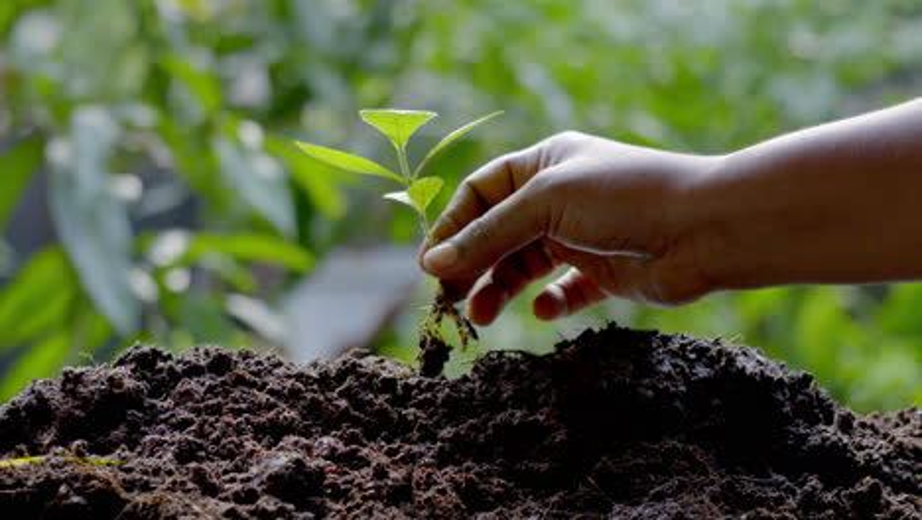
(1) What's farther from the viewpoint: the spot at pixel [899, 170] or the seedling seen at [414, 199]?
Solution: seedling seen at [414, 199]
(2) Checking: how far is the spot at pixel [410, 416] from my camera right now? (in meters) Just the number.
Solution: 0.620
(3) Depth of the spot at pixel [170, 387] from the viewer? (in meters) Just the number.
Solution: 0.623
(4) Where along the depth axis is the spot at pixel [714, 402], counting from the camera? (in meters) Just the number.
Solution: 0.611
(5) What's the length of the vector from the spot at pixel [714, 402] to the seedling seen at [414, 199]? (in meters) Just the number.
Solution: 0.160
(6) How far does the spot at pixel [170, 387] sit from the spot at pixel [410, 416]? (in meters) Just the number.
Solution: 0.101
